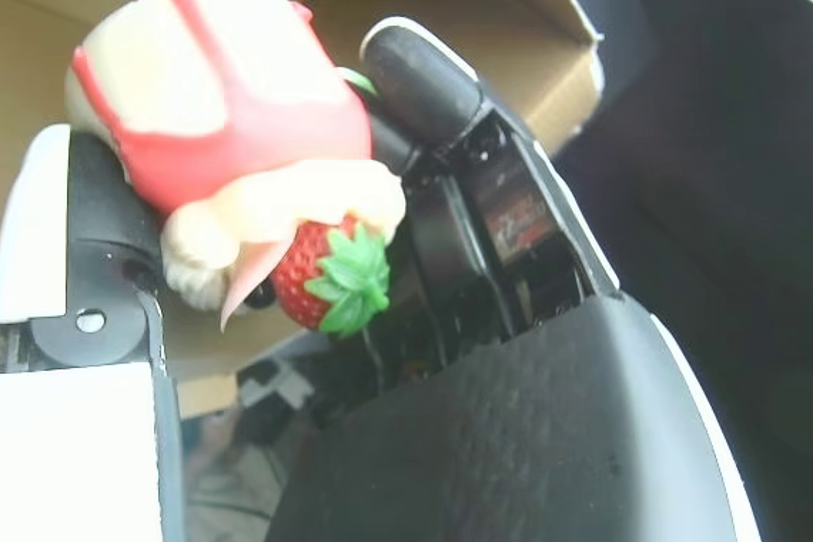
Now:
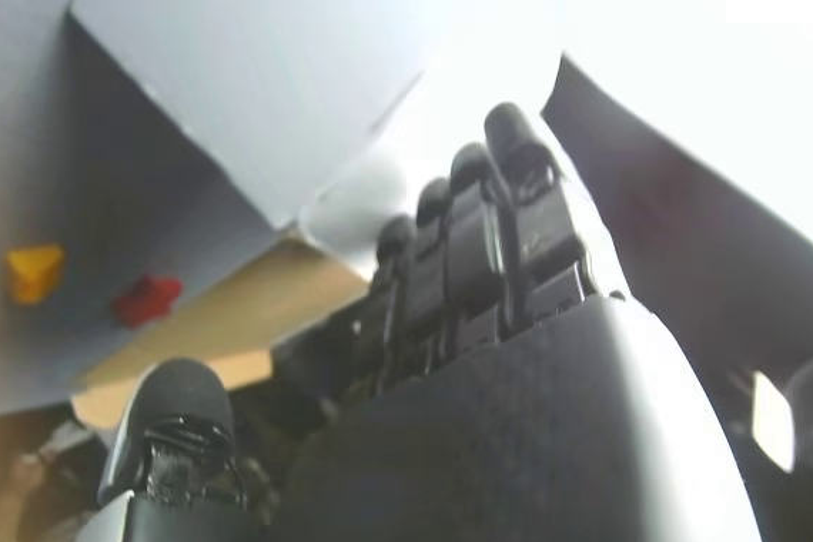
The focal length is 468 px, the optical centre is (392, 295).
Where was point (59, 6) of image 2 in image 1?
out of view
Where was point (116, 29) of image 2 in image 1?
out of view
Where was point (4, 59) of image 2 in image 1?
out of view
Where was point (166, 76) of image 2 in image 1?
out of view
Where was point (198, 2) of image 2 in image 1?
out of view
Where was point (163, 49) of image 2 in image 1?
out of view
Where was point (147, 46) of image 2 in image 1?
out of view
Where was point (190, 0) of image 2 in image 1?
out of view
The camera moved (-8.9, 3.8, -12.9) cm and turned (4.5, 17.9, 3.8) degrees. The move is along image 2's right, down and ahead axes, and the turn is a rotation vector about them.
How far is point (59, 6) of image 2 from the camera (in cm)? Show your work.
In image 1: out of view, so can't triangulate
Depth ≈ 22.0 cm
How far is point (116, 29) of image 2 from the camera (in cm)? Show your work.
In image 1: out of view, so can't triangulate
Depth ≈ 20.9 cm
